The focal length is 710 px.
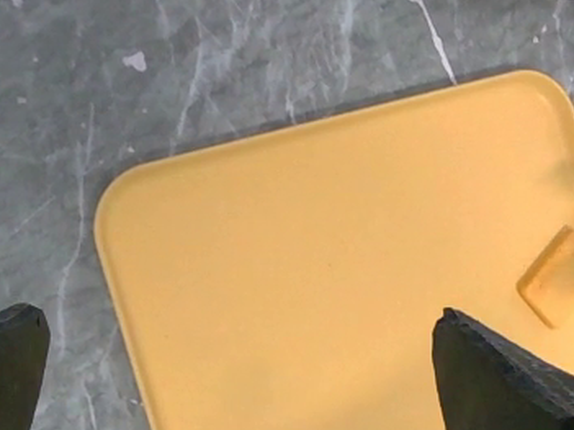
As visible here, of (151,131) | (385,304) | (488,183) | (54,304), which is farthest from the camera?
(488,183)

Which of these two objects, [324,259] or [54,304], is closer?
[54,304]

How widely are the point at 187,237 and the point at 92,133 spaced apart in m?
0.075

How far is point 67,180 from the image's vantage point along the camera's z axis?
36.6 centimetres

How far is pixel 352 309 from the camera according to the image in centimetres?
40.7

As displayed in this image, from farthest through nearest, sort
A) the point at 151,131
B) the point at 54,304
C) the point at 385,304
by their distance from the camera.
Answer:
the point at 385,304
the point at 151,131
the point at 54,304

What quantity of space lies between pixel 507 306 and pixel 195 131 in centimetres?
21.9

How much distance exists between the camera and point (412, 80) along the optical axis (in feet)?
1.431

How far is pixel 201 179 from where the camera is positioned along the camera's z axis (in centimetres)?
38.7

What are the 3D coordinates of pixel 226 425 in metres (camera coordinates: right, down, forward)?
(-0.033, 0.114, 0.378)

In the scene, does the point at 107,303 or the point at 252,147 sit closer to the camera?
the point at 107,303

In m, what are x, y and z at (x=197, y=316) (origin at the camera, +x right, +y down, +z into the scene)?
(-0.049, 0.055, 0.379)

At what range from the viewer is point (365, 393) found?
0.405 metres

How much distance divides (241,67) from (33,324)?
284mm

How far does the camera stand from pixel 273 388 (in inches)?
15.28

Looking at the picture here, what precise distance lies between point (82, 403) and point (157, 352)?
0.046 metres

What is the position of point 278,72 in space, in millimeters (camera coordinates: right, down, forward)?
(-5, -81, 409)

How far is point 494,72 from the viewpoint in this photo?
1.494ft

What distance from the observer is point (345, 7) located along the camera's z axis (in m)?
0.426

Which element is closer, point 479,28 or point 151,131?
point 151,131

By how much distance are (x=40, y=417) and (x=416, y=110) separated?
275mm

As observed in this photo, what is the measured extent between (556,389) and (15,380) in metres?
0.093

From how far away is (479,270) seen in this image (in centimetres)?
43.6
